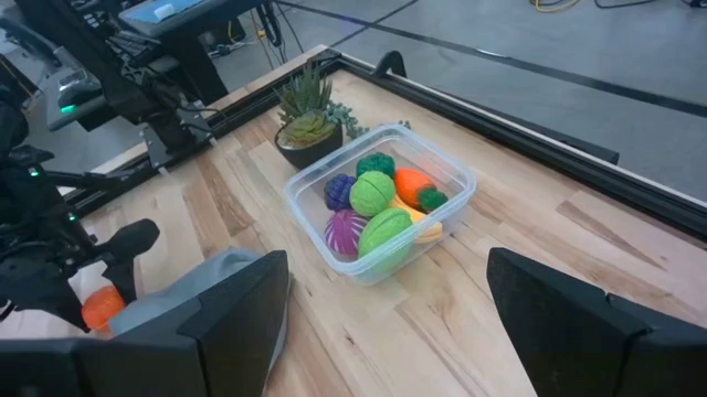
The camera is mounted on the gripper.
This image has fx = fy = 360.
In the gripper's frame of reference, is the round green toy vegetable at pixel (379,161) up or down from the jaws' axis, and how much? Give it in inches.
It's 2 inches down.
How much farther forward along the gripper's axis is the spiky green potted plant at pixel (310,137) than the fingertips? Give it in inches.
15 inches along the approach axis.
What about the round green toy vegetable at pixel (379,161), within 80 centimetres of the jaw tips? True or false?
True
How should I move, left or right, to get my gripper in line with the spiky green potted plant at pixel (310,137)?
Left, judging by the image.
